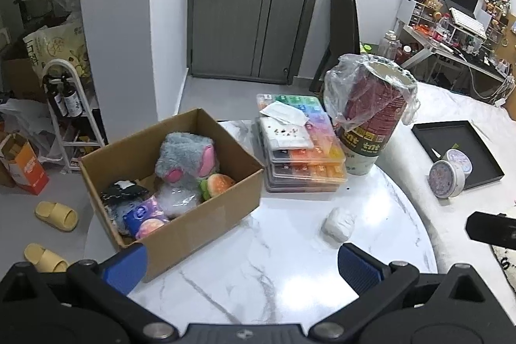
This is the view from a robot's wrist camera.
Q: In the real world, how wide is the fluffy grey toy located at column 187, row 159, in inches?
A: Around 3.4 in, I'd say.
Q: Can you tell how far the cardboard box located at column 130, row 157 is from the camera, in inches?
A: It's 15.9 in away.
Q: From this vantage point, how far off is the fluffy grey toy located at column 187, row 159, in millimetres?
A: 387 mm or so.
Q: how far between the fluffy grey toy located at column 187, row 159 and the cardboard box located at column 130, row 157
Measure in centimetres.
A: About 9.2 cm.
